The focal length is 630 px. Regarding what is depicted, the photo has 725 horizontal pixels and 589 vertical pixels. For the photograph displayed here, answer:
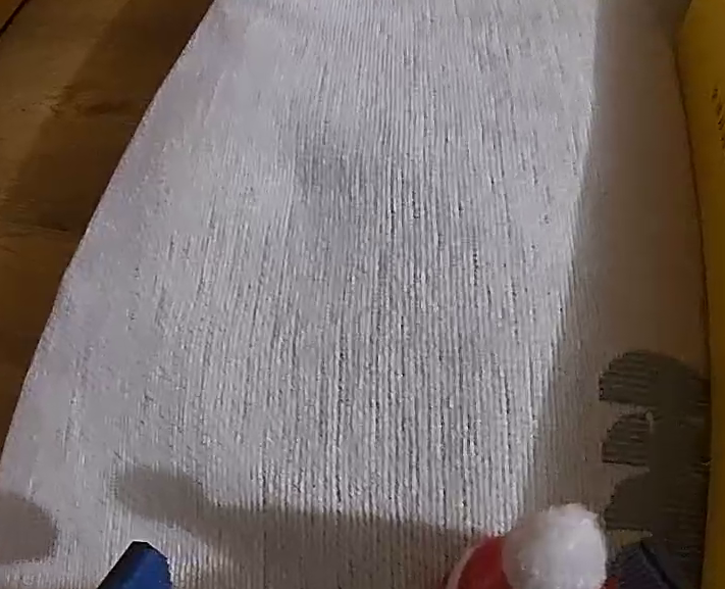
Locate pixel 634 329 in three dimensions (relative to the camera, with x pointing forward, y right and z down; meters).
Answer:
(0.164, 0.075, 0.008)

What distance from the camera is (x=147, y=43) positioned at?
0.856m

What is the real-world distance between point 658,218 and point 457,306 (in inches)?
2.84

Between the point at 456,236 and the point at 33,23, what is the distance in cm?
101.0

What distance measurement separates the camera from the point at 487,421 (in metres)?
0.155

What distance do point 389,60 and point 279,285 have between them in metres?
0.097

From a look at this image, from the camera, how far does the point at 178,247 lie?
19.4 cm

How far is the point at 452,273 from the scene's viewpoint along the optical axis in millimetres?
174

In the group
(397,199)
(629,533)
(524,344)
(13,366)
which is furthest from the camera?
(13,366)

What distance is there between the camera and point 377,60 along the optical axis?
0.220 m

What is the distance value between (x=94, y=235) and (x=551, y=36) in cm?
18.2

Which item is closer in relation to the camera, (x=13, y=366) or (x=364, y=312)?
(x=364, y=312)

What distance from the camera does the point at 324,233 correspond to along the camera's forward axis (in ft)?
0.613

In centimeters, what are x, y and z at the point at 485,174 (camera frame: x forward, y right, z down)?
(18.8, 3.7, -3.7)

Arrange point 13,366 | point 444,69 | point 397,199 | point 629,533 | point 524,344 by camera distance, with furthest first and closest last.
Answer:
point 13,366
point 444,69
point 397,199
point 524,344
point 629,533

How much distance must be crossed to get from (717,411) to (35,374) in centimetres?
21.3

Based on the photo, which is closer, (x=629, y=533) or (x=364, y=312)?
(x=629, y=533)

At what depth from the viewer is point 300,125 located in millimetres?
210

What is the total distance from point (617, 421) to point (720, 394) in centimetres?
3.2

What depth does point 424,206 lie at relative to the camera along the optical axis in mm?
186

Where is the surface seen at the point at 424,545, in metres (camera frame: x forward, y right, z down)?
(0.142, 0.015, 0.060)

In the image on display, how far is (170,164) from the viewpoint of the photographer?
0.213 meters

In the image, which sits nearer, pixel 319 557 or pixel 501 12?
pixel 319 557
